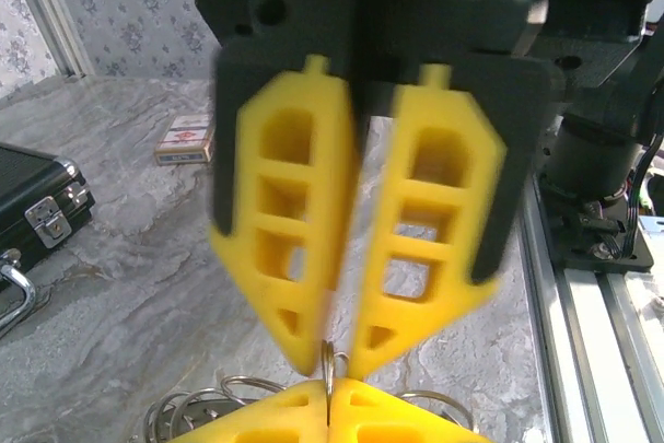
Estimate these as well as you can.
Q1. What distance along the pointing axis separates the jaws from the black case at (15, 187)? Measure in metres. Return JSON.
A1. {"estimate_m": 0.258}

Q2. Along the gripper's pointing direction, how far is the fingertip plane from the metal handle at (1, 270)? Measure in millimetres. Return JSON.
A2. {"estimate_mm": 214}

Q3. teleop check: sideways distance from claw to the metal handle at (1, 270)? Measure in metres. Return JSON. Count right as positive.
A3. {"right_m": -0.248}

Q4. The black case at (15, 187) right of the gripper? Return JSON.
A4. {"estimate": false}

